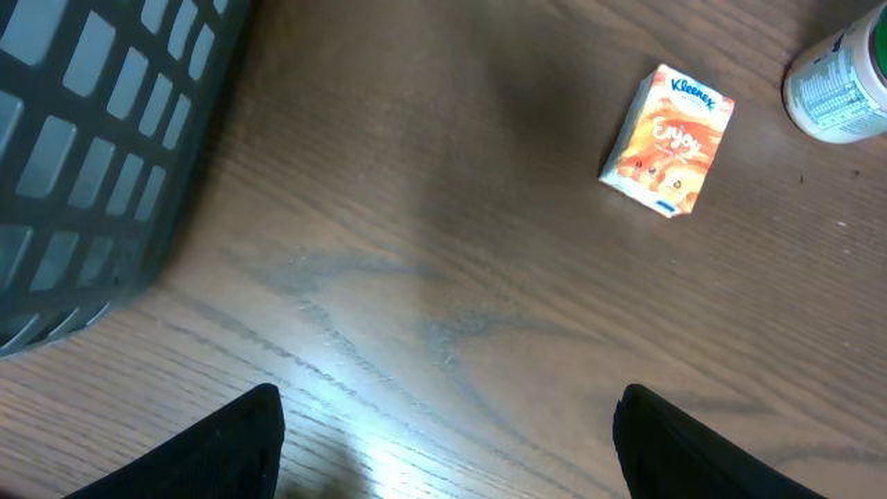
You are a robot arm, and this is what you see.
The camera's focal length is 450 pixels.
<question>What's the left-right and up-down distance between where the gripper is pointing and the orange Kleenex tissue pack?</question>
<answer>11.9 centimeters to the right, 0.8 centimeters up</answer>
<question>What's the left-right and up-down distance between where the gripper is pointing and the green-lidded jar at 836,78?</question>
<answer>21.9 centimeters to the right, 4.9 centimeters up</answer>
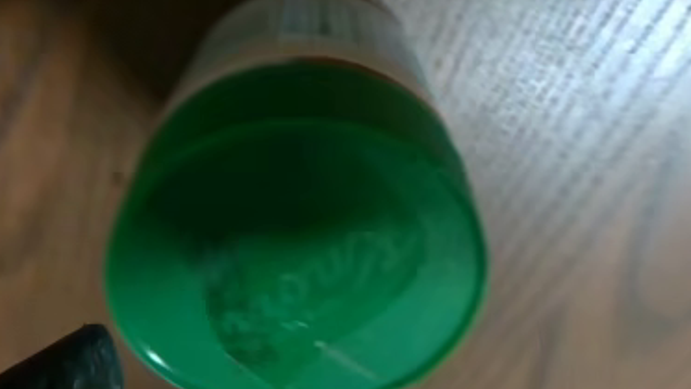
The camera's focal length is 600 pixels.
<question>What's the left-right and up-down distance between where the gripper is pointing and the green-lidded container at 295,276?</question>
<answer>1.8 centimeters to the left, 1.4 centimeters up</answer>
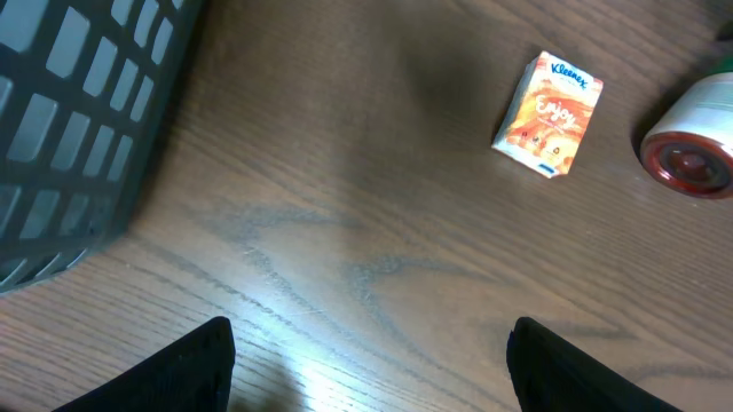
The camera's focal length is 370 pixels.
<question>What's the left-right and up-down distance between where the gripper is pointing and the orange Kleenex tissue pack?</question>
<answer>12.9 centimeters to the right, 3.2 centimeters up</answer>
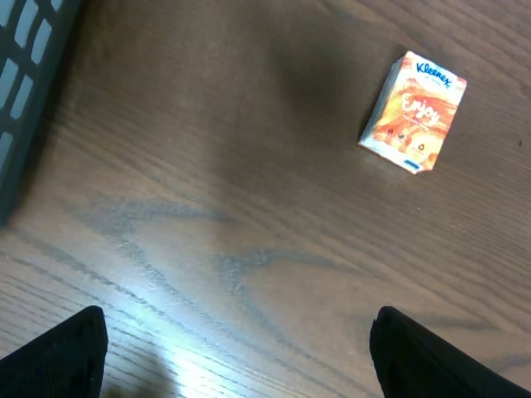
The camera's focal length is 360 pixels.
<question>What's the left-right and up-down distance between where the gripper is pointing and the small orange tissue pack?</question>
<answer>11.8 centimeters to the right, 0.8 centimeters up</answer>
